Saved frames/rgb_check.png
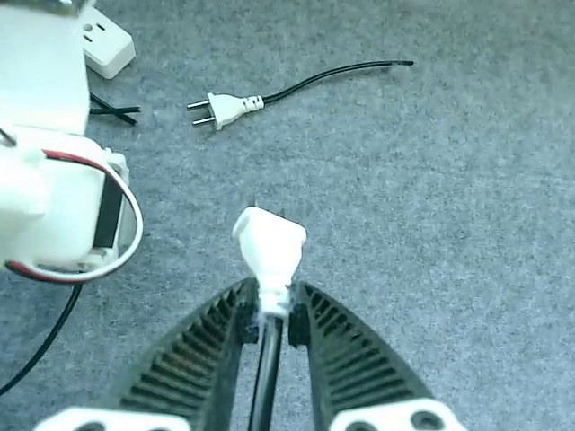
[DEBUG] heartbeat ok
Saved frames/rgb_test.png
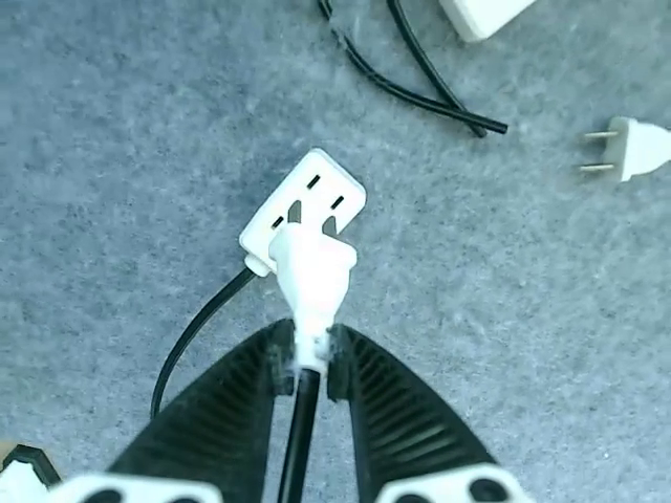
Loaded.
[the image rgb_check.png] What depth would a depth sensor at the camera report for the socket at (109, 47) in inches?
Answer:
I'd say 10.1 inches.
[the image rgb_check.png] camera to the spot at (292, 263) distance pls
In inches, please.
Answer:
Its depth is about 5.4 inches.
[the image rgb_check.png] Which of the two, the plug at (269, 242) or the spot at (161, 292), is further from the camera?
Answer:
Probably the spot at (161, 292).
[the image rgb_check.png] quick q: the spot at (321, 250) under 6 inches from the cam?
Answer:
No.
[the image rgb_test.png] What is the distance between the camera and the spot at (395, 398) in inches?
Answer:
Looks like 4.0 inches.
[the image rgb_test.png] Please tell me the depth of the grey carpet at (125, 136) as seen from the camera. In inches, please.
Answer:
The grey carpet at (125, 136) sits about 7.3 inches away.
